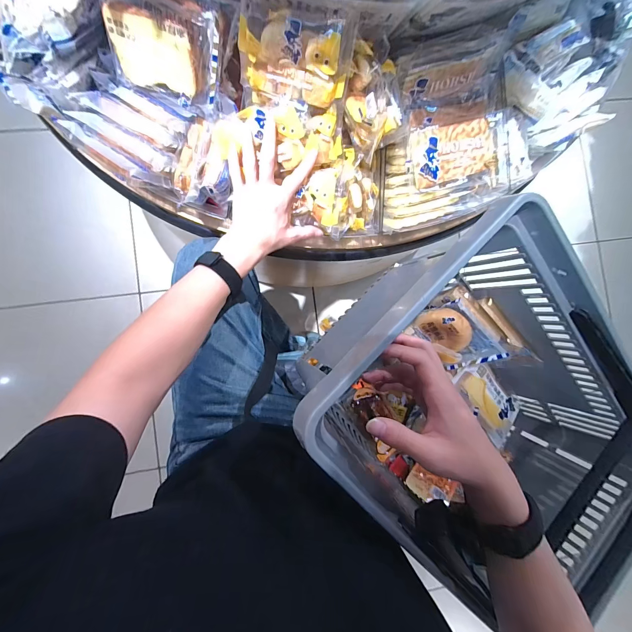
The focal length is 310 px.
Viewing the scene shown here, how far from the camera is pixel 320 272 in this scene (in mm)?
1085

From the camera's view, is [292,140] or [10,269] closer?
[292,140]

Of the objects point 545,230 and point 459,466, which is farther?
point 545,230

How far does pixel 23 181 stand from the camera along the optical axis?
1112 mm

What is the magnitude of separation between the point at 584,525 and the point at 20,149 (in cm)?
179.6

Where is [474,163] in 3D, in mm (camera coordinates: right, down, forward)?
(252, -242, 485)

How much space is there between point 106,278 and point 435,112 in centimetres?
144.0

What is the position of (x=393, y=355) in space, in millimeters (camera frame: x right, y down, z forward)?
(68, 35, 270)

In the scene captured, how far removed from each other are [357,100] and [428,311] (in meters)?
0.291

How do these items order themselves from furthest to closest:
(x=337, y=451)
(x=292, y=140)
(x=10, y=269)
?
(x=10, y=269) → (x=292, y=140) → (x=337, y=451)

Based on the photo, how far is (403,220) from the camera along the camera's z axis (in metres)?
0.510

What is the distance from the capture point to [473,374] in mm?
514

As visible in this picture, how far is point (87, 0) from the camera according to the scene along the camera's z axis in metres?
0.353

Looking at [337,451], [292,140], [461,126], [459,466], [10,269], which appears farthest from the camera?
[10,269]

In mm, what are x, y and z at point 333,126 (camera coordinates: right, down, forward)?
(24, -255, 410)

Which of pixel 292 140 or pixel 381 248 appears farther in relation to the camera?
pixel 381 248

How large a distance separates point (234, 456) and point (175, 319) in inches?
6.85

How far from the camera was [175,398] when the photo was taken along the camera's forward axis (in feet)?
1.610

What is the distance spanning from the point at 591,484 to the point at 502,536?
0.589 ft

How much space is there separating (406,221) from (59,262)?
1.407 meters

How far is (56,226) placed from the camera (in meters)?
1.210

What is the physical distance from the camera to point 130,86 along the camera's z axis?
42.7cm

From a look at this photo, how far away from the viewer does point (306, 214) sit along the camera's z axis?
1.525ft
